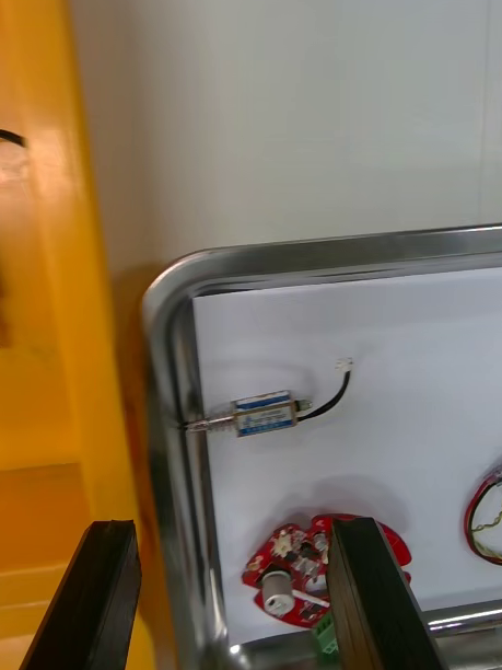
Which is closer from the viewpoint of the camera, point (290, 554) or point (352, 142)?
point (352, 142)

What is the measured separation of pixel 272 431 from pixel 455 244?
12.4cm

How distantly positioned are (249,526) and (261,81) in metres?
0.222

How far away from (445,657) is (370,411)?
0.158 metres

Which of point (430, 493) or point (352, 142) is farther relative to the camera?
point (430, 493)

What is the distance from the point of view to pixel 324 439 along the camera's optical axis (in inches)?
9.06

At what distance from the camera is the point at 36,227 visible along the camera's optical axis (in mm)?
185

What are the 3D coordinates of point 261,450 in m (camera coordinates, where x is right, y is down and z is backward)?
(0.006, 0.060, -0.226)

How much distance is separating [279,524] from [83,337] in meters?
0.162

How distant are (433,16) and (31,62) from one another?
177 mm

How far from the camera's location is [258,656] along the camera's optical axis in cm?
25.3

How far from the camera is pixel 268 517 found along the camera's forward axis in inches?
9.30

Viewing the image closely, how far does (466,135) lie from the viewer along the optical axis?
20.8 cm

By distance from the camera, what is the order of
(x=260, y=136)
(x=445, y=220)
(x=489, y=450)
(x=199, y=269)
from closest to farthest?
1. (x=199, y=269)
2. (x=260, y=136)
3. (x=445, y=220)
4. (x=489, y=450)

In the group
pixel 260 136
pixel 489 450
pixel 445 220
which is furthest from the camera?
pixel 489 450

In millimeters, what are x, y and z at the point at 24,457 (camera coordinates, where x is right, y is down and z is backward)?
(-113, 61, -209)

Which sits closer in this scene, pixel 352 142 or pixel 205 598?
pixel 352 142

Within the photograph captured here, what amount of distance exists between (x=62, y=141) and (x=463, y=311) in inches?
7.88

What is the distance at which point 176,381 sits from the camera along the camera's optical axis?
0.647ft

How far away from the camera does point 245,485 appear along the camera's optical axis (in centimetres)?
22.9

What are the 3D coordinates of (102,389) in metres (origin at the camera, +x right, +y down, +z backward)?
(-0.049, 0.018, -0.140)

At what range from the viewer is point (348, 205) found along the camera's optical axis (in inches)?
8.12

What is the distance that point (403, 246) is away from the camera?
0.182m
